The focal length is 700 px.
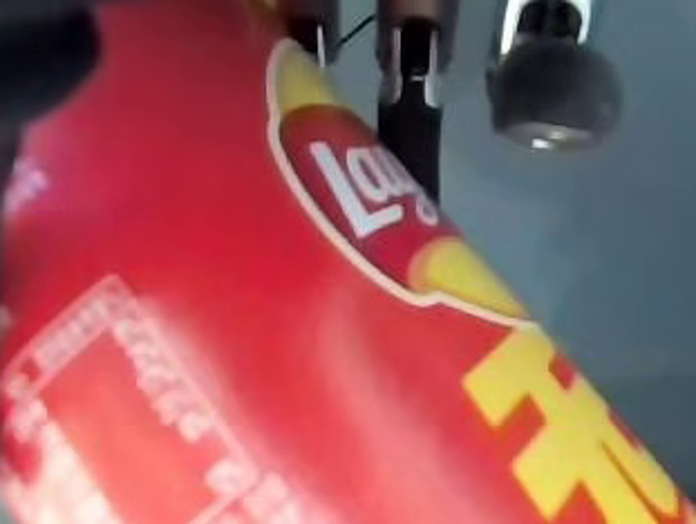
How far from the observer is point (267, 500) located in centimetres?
8.0

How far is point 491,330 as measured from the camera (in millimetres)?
93

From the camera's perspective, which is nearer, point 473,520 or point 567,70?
point 473,520

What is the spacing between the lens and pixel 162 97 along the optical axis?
9.0 cm

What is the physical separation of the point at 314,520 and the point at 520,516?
2.3 cm

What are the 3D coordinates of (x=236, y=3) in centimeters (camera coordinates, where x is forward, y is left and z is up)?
(10.1, 1.6, 3.8)

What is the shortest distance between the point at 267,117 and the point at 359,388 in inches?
1.47

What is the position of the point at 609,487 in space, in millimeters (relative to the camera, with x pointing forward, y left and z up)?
(89, -32, -27)

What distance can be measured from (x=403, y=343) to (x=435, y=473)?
1.5cm

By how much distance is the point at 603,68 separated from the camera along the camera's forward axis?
0.397 feet

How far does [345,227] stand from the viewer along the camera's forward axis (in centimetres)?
9.0

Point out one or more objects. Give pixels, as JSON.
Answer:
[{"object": "red crisp canister", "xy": [410, 419]}]

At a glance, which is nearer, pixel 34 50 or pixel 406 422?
pixel 34 50

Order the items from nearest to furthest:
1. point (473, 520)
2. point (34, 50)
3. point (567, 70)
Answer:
point (34, 50), point (473, 520), point (567, 70)

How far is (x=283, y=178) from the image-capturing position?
3.54 inches

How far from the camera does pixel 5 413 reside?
8.9 centimetres

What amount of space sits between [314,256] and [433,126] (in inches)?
2.49

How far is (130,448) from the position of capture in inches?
3.27
